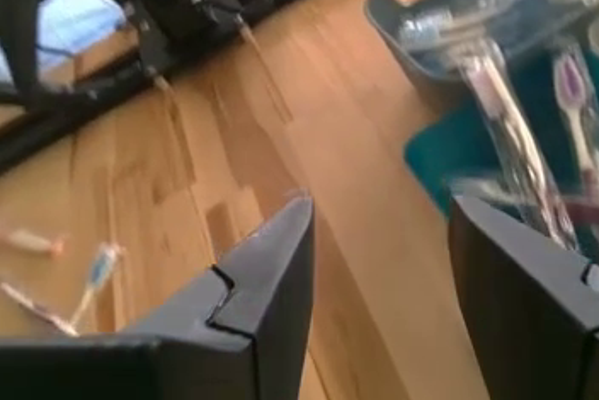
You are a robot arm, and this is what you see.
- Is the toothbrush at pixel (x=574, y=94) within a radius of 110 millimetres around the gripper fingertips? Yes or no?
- No.
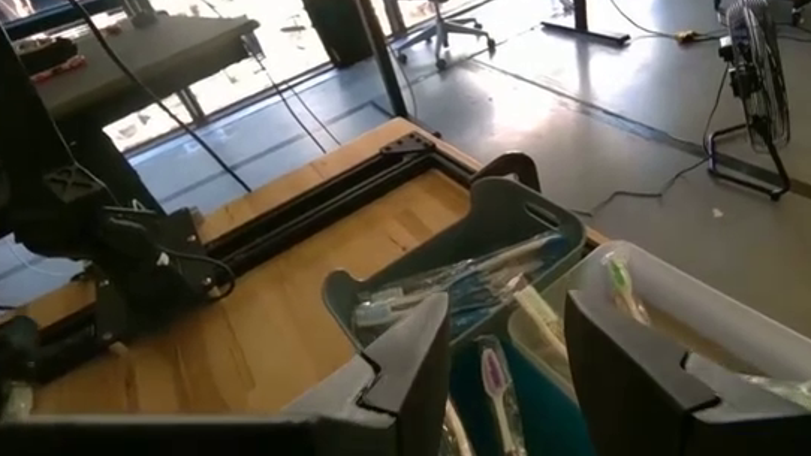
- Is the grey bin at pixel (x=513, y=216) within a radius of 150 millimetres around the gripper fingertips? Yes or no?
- No.
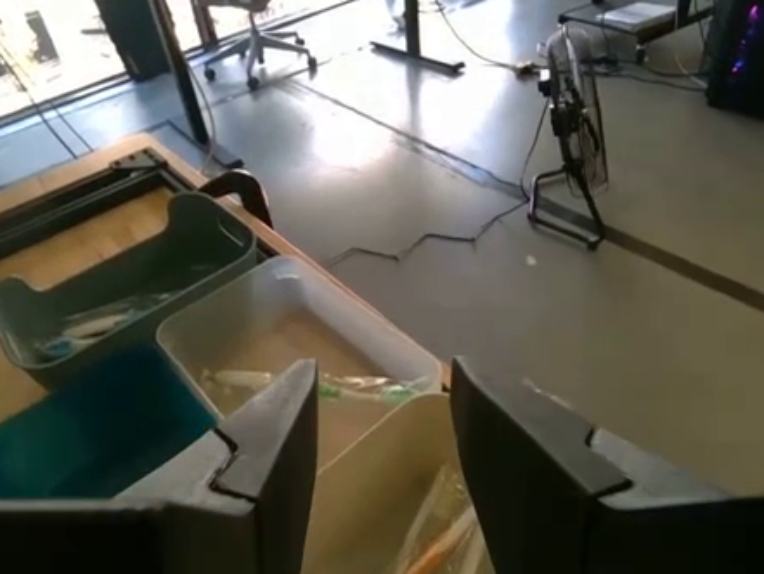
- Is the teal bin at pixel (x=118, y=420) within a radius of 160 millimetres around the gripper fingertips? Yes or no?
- No.
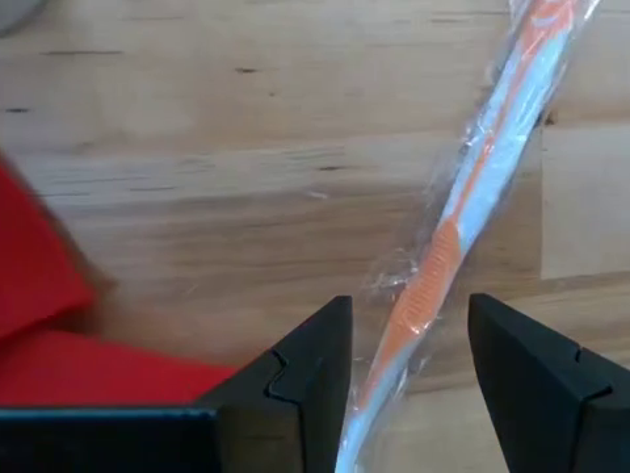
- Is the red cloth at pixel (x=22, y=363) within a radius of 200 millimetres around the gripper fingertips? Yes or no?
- Yes.
